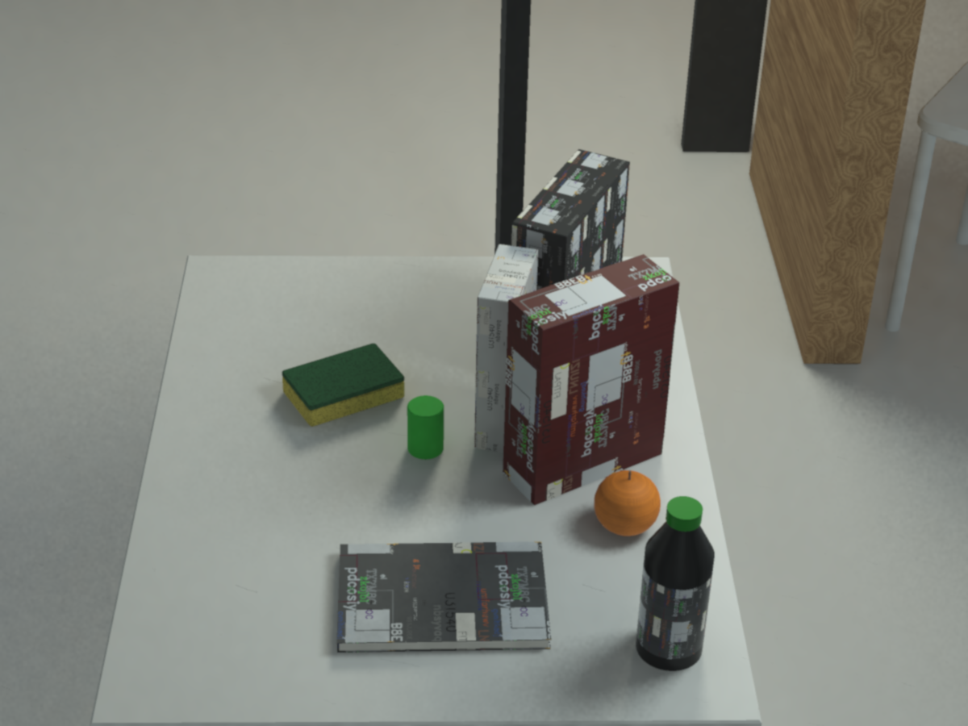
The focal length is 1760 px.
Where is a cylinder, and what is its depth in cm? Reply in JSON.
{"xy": [425, 427], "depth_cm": 174.2}
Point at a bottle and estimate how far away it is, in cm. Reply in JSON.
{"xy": [675, 589], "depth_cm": 148.2}
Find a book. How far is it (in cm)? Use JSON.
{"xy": [442, 597], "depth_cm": 159.1}
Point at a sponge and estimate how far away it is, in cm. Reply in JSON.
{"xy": [343, 384], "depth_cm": 182.1}
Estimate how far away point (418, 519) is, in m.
1.695
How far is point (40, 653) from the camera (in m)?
2.665
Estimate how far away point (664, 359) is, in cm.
170.5
